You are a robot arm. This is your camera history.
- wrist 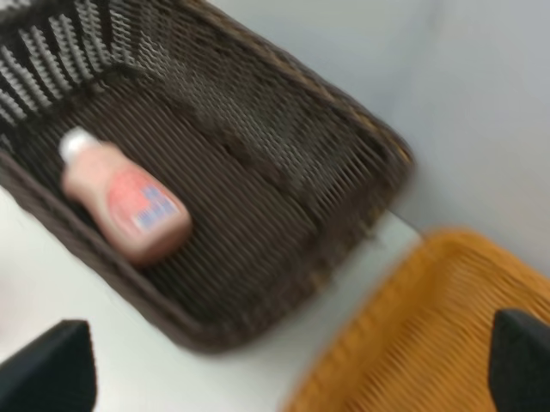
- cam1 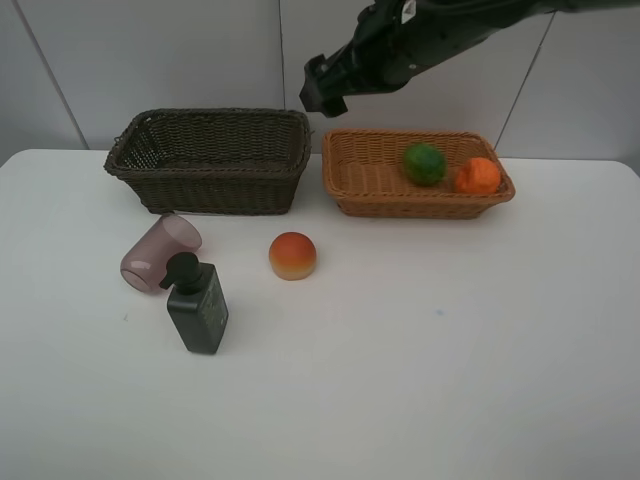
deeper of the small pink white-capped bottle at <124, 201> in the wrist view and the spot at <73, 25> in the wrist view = spot at <73, 25> in the wrist view
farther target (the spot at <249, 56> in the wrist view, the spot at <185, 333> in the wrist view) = spot at <249, 56> in the wrist view
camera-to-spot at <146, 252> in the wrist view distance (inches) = 14.3
